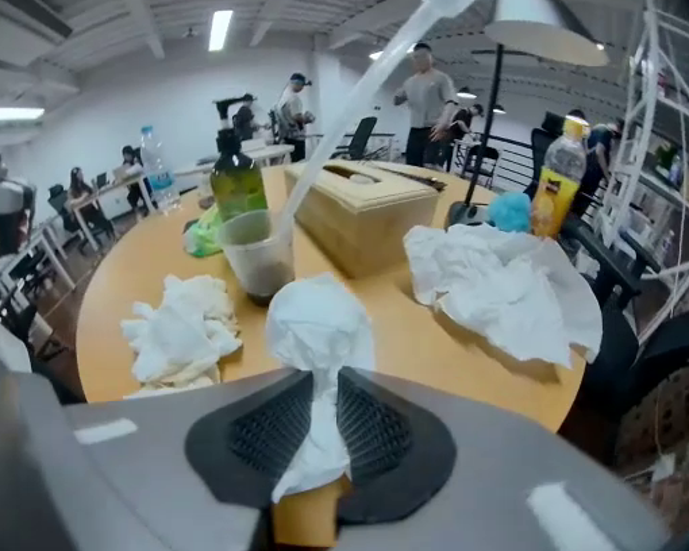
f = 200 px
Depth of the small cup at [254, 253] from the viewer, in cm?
15.6 cm.
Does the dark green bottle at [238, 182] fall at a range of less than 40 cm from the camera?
Yes.
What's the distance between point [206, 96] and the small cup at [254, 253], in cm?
435.6 cm.
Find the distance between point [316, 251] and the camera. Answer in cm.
26.1 cm.
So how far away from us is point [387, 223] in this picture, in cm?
20.2 cm.
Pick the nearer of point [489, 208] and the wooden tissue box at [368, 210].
The wooden tissue box at [368, 210].
